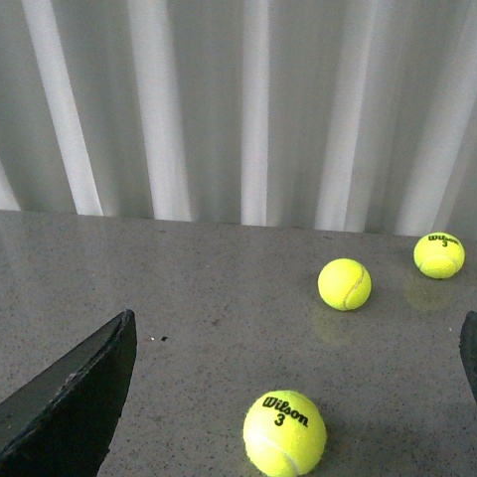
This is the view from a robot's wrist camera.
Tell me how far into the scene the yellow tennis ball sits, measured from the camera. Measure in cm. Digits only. 30.5
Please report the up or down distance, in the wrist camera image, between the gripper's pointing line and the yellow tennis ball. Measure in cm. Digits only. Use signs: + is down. 20.9
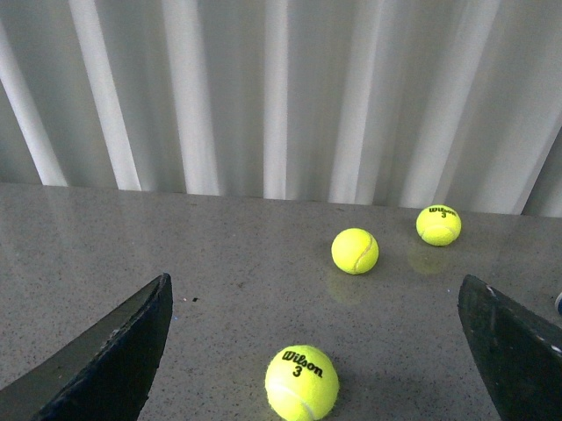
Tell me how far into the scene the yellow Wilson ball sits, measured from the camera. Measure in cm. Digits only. 30.3
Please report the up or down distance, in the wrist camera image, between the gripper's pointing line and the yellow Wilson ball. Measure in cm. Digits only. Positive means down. 20.8
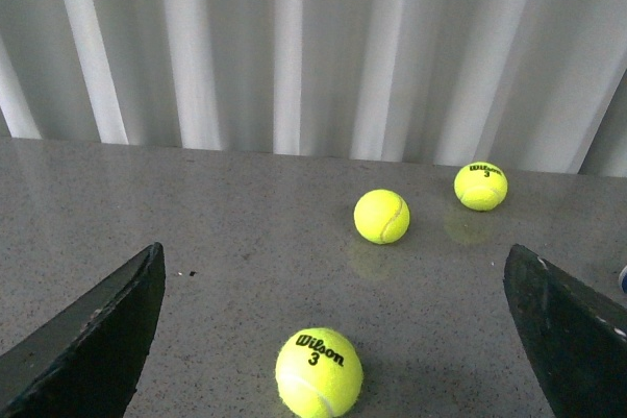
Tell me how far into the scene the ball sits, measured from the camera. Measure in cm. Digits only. 30.3
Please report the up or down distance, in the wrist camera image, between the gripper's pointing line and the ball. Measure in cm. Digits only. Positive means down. 20.9
